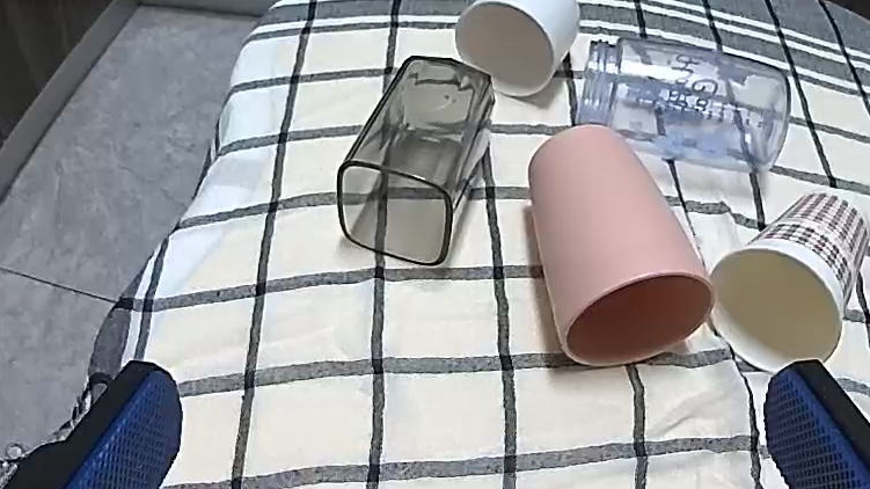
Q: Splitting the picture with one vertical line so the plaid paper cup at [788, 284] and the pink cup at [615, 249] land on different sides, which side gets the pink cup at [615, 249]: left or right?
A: left
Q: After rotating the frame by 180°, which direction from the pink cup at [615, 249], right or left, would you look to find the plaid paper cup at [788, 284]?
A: left
